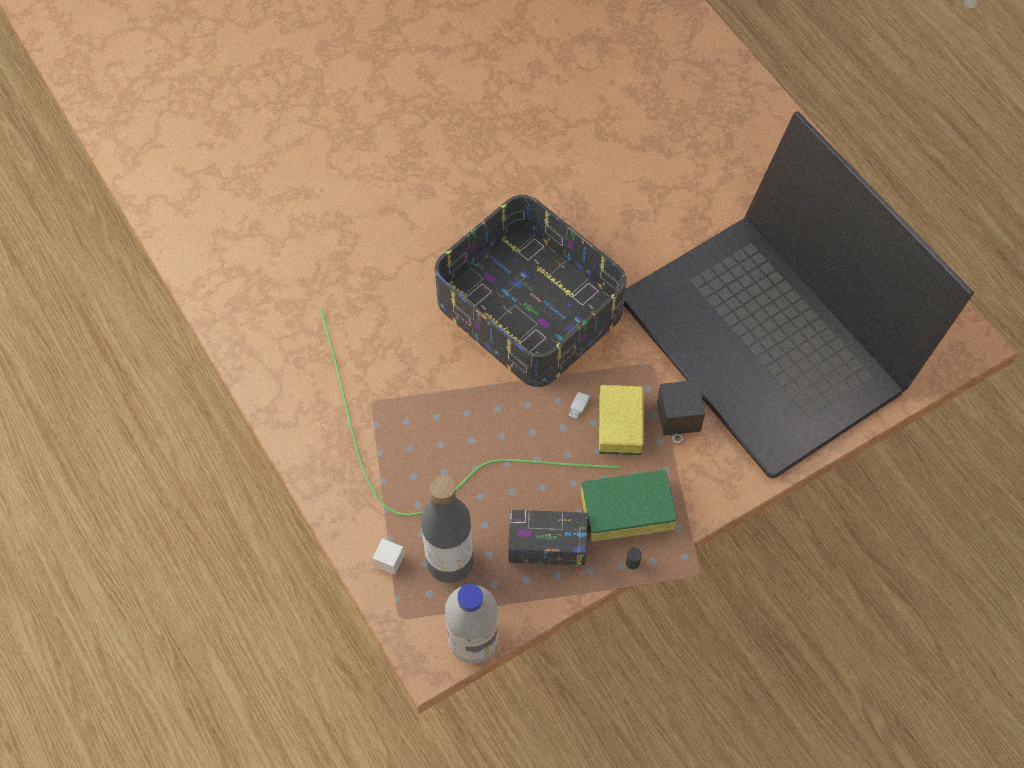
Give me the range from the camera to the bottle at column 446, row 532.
1.81m
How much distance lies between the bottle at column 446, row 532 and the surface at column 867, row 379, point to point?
0.64m
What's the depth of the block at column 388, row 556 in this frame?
1.93m
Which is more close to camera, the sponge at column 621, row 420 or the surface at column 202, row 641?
The sponge at column 621, row 420
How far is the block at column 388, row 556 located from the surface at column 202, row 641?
0.82m
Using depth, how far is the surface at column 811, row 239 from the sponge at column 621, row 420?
0.37m
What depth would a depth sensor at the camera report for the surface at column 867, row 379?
2.07m
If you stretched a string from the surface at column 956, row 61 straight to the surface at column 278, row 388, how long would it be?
1.83m
